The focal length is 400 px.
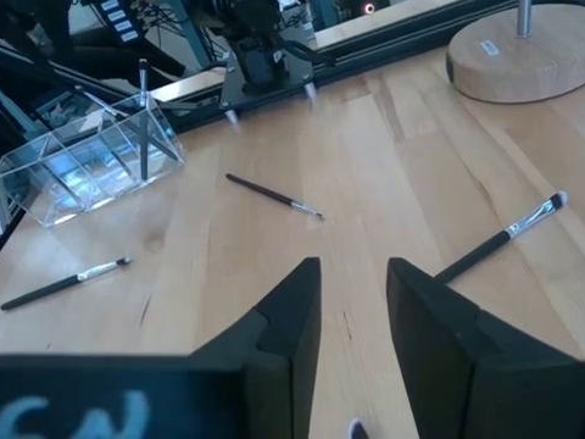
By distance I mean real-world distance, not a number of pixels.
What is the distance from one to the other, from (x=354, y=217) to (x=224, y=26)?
0.939 feet

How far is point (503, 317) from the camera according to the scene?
22.7cm

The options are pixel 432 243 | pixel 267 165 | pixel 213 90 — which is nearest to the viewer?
pixel 432 243

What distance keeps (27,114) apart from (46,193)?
14.9cm

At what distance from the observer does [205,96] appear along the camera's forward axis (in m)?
0.571

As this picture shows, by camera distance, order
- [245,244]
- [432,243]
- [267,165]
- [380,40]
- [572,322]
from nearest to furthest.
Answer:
[572,322] < [432,243] < [245,244] < [267,165] < [380,40]

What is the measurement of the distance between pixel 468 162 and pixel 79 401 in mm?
342

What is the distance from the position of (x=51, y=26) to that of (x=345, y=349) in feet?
1.392

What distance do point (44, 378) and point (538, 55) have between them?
0.429 metres

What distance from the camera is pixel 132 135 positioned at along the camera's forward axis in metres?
0.460

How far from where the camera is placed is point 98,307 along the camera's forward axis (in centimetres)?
35.8

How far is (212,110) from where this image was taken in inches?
20.98

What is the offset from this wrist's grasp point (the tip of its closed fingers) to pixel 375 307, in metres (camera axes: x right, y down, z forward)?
(0.040, 0.041, 0.153)

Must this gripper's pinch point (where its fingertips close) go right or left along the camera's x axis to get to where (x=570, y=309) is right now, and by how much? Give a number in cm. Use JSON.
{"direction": "right", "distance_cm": 14.5}

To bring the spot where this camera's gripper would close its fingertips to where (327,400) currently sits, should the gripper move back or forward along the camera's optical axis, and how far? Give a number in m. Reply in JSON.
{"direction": "forward", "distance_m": 0.121}

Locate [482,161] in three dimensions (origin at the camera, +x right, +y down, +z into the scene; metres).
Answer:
(0.160, -0.049, 0.321)

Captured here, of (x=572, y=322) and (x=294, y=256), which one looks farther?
(x=294, y=256)

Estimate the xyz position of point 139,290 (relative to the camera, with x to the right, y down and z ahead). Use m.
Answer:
(-0.135, 0.063, 0.355)

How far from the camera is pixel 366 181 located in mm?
354

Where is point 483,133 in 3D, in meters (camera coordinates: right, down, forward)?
(0.173, -0.078, 0.345)

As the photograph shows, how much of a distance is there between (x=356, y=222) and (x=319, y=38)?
38.8cm

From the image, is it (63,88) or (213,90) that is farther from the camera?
(213,90)

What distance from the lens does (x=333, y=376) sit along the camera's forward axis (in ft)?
0.784

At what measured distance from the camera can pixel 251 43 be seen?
1.568 ft

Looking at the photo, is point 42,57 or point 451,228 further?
point 42,57

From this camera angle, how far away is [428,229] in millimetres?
291

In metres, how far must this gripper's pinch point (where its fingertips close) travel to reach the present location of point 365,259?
0.189
